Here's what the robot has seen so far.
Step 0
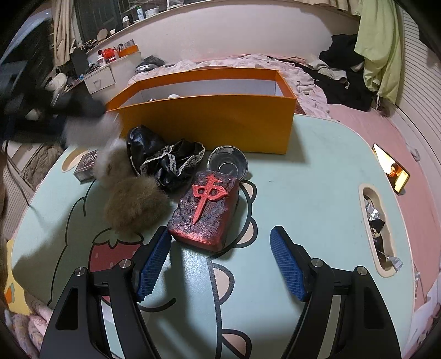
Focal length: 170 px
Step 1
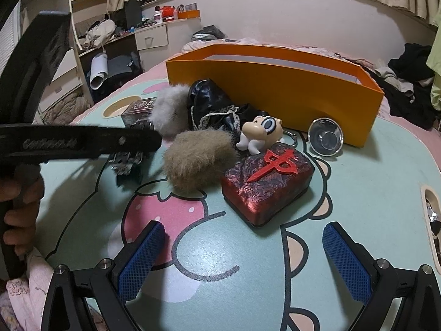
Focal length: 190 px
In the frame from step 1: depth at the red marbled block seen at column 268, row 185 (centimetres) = 10.9
